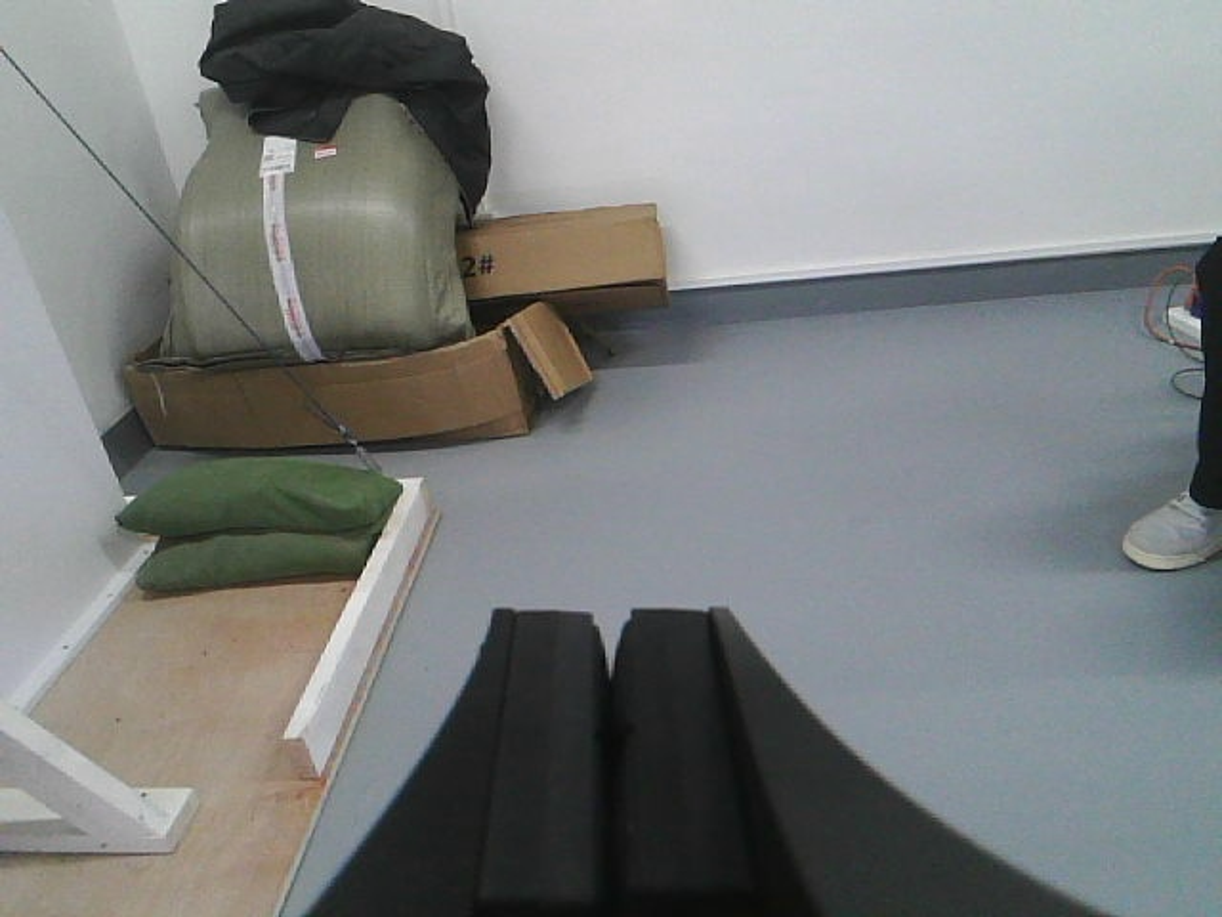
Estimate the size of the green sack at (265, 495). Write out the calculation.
Physical span ≈ 46.3 cm
Edge pixels: (134, 499), (399, 492)
Span in pixels = √((399 − 134)² + (499 − 492)²) = 265 px
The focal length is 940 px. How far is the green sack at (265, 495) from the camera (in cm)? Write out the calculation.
Distance = focal length × physical span ÷ span in pixels = 940 × 46.3 ÷ 265 = 164.2 cm
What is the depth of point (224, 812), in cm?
125.4
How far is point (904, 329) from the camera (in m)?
2.359
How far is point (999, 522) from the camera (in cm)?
162.9
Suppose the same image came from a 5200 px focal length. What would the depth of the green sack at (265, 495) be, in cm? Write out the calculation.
Distance = focal length × physical span ÷ span in pixels = 5200 × 46.3 ÷ 265 = 908.5 cm
